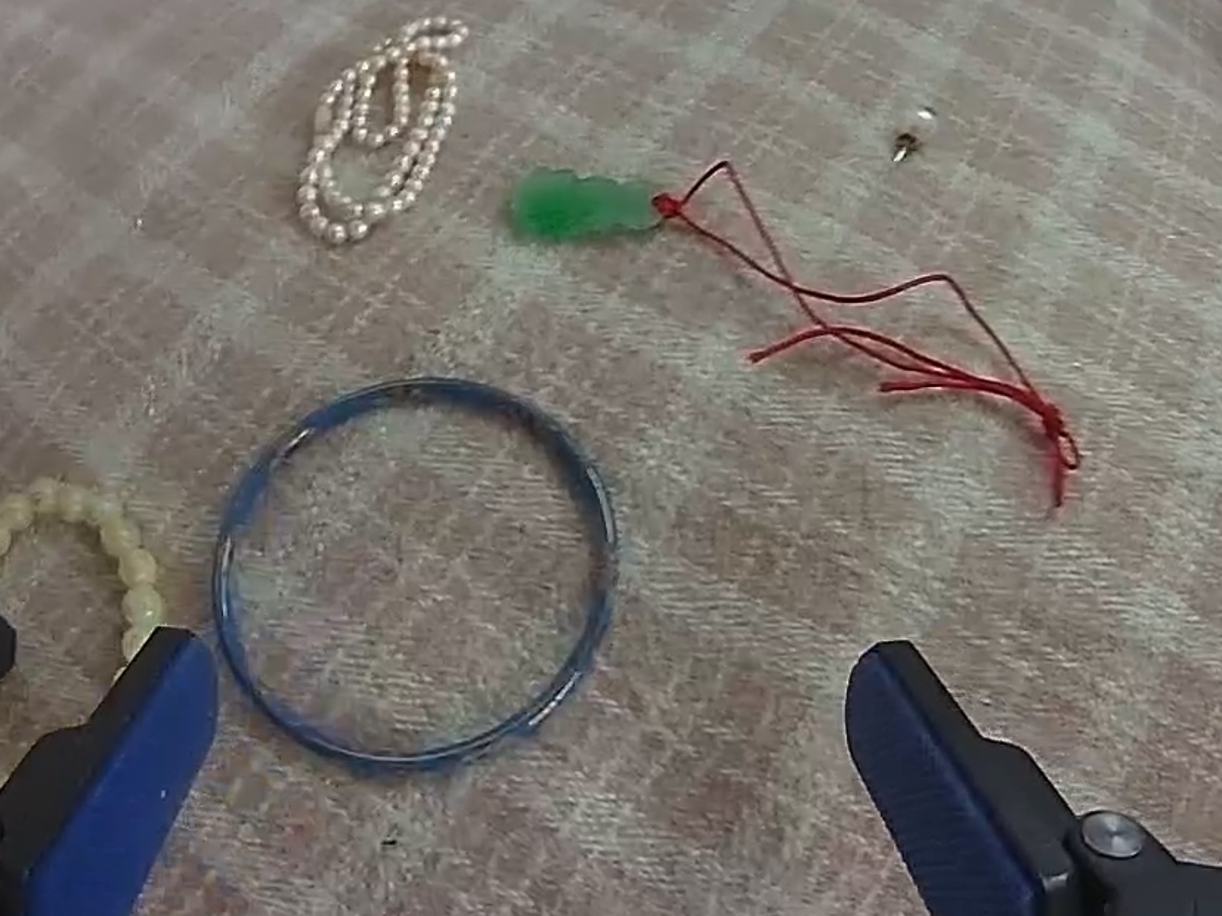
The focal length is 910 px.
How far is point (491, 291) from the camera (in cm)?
17.9
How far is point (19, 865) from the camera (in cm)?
6.5
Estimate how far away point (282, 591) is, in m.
0.151
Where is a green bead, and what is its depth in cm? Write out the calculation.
Location: (553, 207)
Opposite edges: (507, 205), (653, 205)
Size in the image = 653 - 507 = 146 px
Physical size ≈ 3.0 cm
Depth = focal length · physical size / size in the image = 910 · 3.0 / 146 = 18.7 cm
